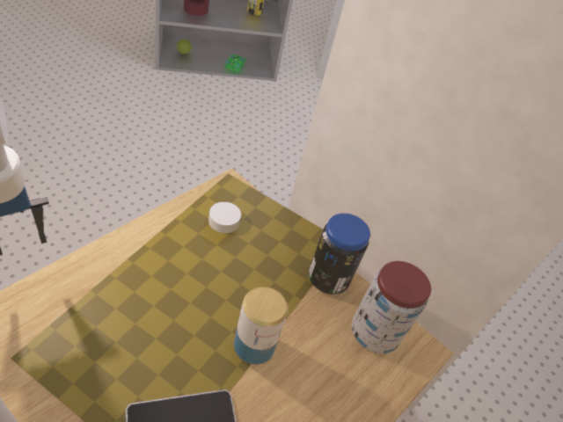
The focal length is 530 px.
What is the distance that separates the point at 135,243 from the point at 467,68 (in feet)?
2.187

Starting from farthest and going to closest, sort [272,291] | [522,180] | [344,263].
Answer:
[522,180]
[344,263]
[272,291]

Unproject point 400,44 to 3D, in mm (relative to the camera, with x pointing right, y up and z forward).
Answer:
(227, 318, 1026)

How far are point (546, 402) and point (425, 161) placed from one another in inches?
38.81

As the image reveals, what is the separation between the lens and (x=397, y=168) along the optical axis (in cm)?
116.7

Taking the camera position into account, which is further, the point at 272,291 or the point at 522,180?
the point at 522,180

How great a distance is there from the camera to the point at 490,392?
1616 millimetres

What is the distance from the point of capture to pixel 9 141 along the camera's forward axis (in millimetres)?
1963

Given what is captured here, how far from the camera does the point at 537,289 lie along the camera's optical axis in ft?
6.350

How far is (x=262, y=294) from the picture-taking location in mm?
766

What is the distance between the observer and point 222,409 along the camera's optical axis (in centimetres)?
75.7

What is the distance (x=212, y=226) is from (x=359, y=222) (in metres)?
0.281

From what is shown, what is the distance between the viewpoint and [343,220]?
0.877 metres

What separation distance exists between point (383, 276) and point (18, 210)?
52.8cm

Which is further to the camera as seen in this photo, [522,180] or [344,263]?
[522,180]

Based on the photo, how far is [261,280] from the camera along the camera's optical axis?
93.5 centimetres

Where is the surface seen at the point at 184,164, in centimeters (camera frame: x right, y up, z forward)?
(-37.8, 18.0, 204.9)
